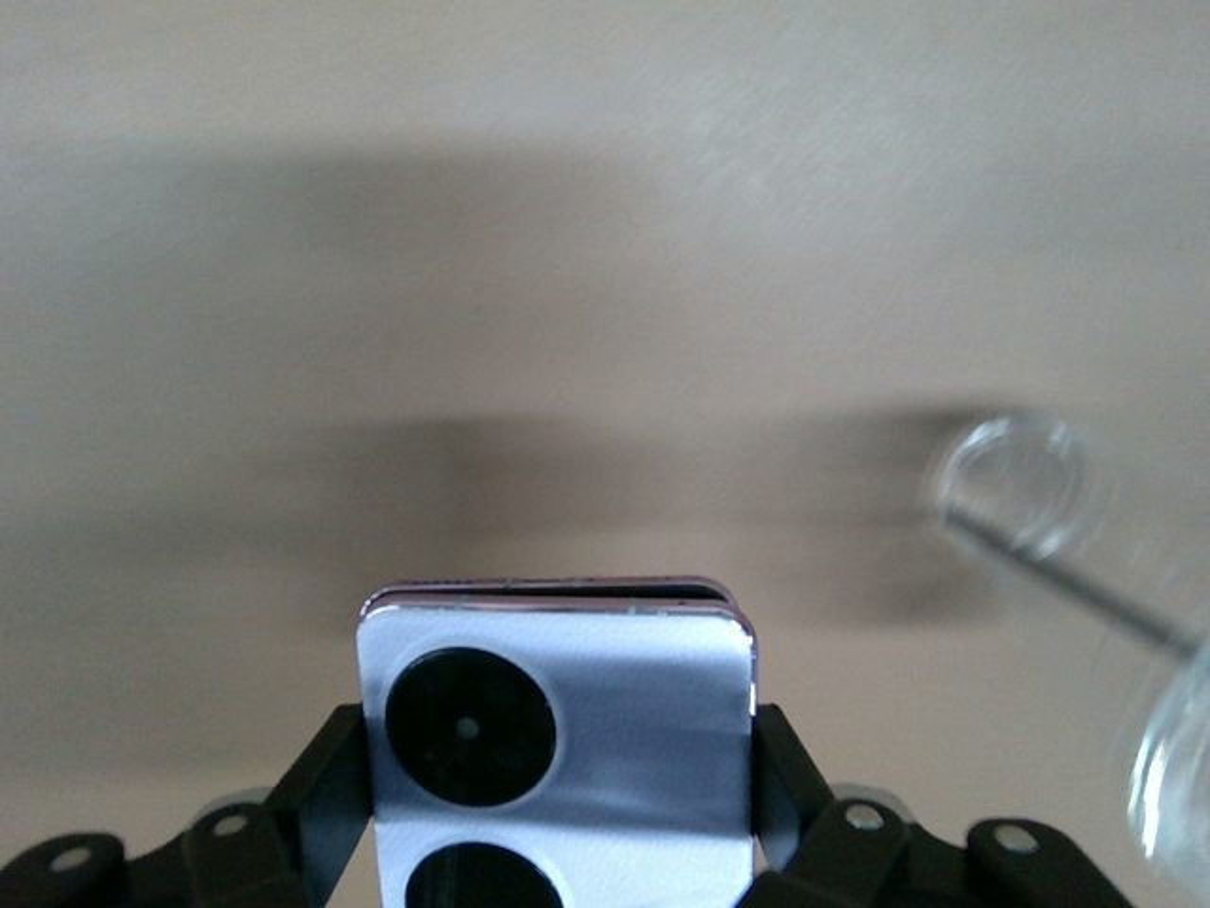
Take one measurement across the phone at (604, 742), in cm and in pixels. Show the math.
Actual span ≈ 6.9 cm
Edge pixels: (369, 742), (749, 742)
Apparent span = 749 - 369 = 380 px
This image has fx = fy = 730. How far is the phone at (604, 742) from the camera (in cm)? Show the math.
Distance from the camera = focal length · actual span / apparent span = 730 · 6.9 / 380 = 13.3 cm
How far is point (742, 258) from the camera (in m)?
0.248
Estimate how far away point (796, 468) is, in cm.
27.6
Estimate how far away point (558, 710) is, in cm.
12.7
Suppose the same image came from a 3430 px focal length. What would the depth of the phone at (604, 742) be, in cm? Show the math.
Distance from the camera = focal length · actual span / apparent span = 3430 · 6.9 / 380 = 62.3 cm
